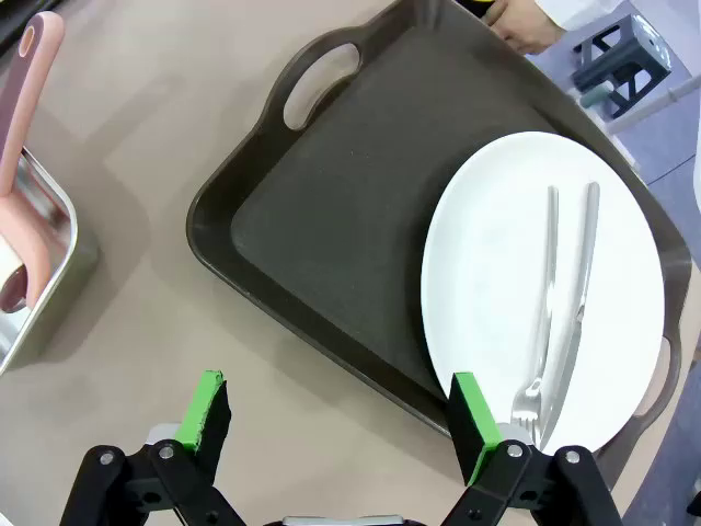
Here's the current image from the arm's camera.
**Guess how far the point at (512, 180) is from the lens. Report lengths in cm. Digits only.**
28.5

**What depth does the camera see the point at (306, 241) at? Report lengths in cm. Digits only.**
24.8

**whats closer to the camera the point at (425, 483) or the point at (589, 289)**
point at (425, 483)

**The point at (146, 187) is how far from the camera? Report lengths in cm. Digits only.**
23.1

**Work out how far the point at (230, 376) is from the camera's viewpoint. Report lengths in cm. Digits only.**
22.9

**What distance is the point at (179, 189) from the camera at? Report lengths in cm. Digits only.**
23.5

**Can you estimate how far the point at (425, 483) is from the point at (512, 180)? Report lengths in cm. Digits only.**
23.2

